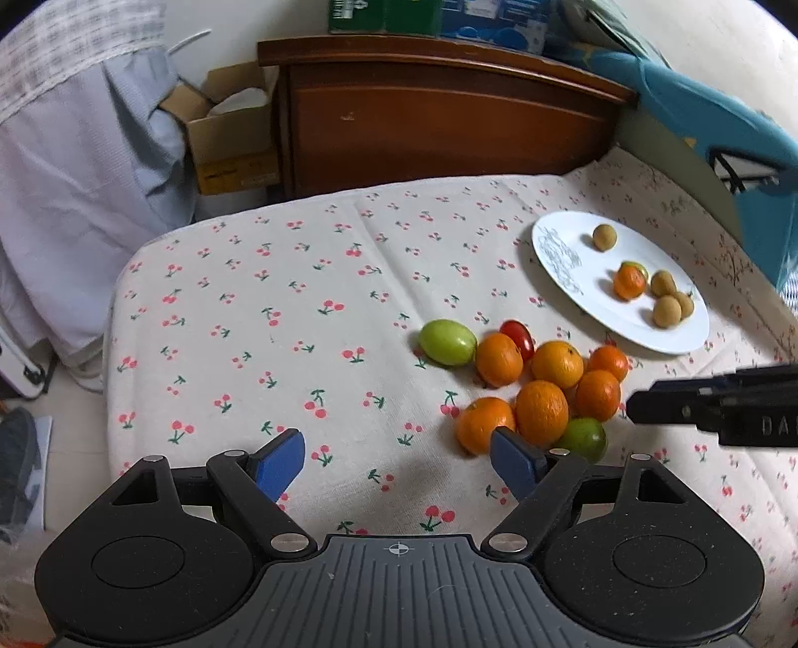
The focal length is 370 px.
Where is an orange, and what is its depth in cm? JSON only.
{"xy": [486, 414], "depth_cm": 18.3}
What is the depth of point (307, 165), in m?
0.39
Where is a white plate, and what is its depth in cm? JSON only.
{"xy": [583, 270], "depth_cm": 31.4}
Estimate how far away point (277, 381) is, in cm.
21.5
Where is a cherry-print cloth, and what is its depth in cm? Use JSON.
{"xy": [253, 325], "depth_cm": 23.9}
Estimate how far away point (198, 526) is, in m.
0.06
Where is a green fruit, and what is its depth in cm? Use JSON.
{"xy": [444, 340], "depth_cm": 22.2}
